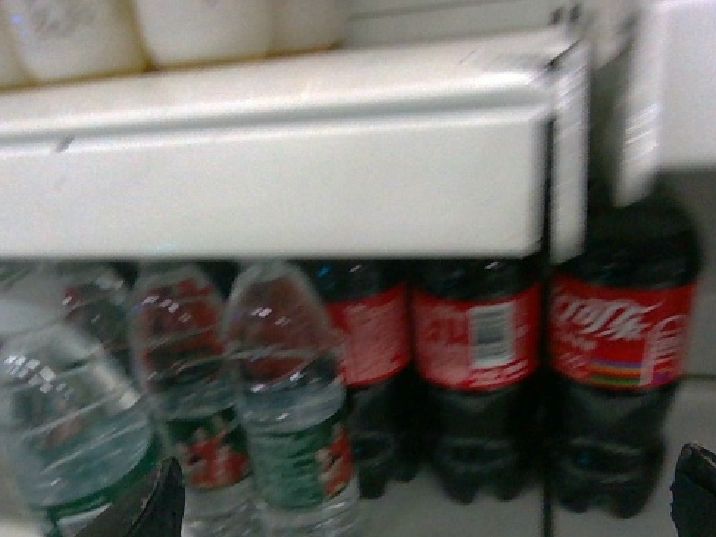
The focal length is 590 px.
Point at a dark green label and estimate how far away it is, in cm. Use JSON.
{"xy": [303, 468], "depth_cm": 32.0}
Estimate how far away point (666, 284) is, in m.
0.293
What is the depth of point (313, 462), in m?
0.320
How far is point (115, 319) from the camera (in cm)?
32.2
